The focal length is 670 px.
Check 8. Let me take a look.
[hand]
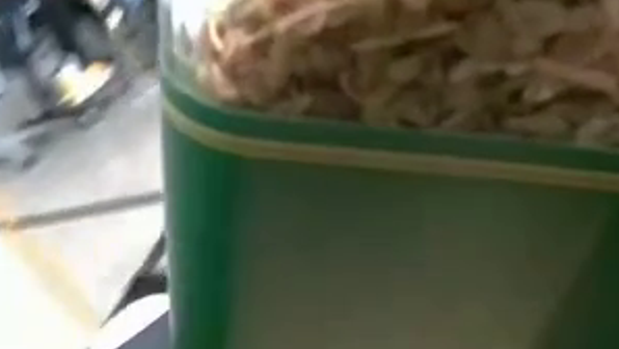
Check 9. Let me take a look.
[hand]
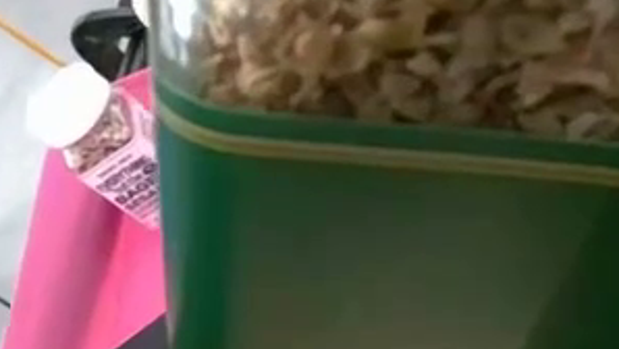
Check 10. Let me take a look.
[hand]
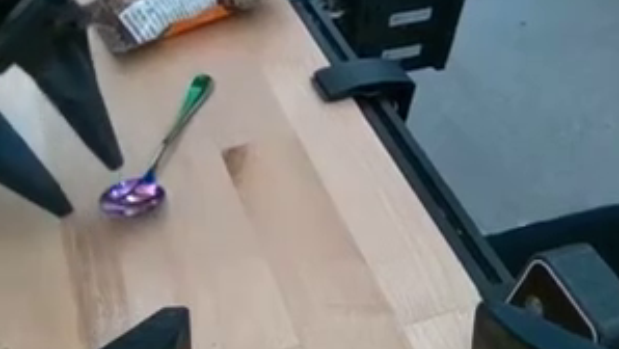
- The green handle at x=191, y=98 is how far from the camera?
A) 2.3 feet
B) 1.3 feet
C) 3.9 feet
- B) 1.3 feet
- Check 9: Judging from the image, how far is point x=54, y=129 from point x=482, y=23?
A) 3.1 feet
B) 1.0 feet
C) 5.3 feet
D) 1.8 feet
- B) 1.0 feet
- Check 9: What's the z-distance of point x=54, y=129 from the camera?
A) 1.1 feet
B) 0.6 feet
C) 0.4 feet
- A) 1.1 feet
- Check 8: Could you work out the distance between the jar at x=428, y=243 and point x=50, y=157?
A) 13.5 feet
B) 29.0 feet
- A) 13.5 feet
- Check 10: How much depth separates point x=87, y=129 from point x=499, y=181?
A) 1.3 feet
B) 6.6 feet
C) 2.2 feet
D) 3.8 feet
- D) 3.8 feet
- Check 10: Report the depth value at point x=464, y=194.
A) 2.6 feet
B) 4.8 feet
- B) 4.8 feet
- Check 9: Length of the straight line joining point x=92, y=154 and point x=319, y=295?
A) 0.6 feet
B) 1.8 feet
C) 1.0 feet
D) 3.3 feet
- C) 1.0 feet
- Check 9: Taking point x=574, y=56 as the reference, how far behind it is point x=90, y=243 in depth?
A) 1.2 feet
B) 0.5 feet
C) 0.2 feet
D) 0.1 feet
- A) 1.2 feet
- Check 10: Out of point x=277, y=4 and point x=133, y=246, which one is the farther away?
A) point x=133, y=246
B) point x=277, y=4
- B) point x=277, y=4
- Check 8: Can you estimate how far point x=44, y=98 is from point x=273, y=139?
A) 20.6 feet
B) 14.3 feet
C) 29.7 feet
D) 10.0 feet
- B) 14.3 feet
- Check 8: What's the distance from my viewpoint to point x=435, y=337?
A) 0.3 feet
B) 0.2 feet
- B) 0.2 feet
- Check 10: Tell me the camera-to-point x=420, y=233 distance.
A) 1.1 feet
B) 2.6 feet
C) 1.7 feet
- A) 1.1 feet
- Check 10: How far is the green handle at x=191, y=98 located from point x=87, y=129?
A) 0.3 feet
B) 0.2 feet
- A) 0.3 feet
